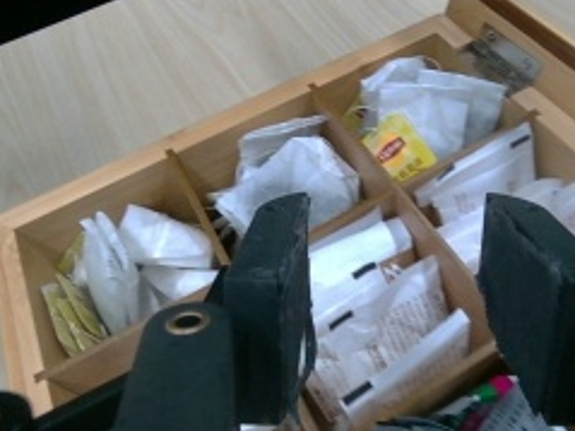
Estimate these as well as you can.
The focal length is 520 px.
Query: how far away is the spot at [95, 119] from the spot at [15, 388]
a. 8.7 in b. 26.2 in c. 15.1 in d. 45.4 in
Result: a
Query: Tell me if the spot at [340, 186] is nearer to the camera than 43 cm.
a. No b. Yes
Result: b
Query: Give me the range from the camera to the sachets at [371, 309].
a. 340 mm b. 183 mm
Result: b
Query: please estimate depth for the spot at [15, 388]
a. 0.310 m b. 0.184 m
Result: b
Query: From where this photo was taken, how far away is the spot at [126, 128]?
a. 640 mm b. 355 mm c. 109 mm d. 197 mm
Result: b
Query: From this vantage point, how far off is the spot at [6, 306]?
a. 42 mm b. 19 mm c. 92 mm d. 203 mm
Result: d
